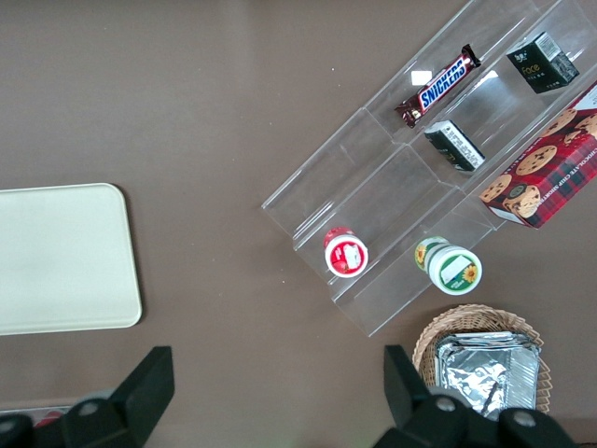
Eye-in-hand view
<question>How far away from the viewer does pixel (445, 401) sit?
A. 22.0 cm
B. 10.0 cm</question>
<answer>B</answer>
<question>how far pixel (283, 356) from pixel (433, 310)
A. 27.7 cm
B. 16.6 cm</question>
<answer>A</answer>
<question>I need to know: is pixel (288, 234) over 200 cm from the camera?
A. Yes
B. No</question>
<answer>B</answer>
